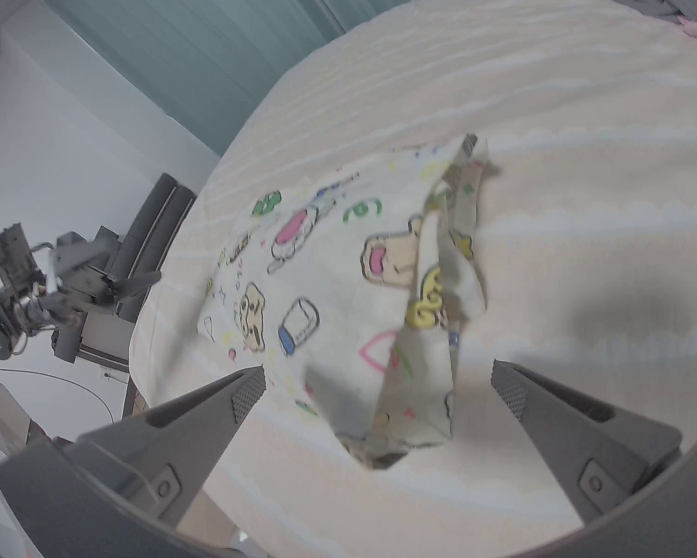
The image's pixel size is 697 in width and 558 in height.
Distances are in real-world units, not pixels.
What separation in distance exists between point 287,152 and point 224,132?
1.966 m

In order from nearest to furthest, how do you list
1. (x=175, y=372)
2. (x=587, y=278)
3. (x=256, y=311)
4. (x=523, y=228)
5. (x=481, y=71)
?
1. (x=587, y=278)
2. (x=523, y=228)
3. (x=256, y=311)
4. (x=481, y=71)
5. (x=175, y=372)

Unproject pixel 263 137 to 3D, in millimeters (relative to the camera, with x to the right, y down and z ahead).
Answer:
(-231, -363, 553)

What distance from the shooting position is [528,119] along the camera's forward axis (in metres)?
0.140

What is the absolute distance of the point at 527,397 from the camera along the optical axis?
0.062 metres

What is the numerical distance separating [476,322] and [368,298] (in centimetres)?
6.4

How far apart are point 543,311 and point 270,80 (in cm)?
188.3

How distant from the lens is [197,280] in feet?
1.290

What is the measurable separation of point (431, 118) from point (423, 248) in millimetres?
199

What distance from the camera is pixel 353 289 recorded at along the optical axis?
0.371 feet

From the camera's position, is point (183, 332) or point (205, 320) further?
point (183, 332)

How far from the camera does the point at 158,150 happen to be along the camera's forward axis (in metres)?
1.610

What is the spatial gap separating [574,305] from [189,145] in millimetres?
2633

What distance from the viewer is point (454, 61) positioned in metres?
0.230

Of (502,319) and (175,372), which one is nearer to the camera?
(502,319)

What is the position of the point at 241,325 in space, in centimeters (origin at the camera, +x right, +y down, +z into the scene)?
(-8.6, 3.8, 18.7)

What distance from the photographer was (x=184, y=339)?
0.338 meters

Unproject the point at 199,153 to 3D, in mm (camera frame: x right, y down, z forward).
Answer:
(-1430, -1125, 1894)

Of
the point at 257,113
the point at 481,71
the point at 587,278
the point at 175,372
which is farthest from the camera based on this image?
the point at 257,113

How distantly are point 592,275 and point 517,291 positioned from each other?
0.044 meters

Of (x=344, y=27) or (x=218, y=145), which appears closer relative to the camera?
(x=344, y=27)

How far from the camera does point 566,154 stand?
0.115 meters

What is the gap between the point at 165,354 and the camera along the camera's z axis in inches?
14.59
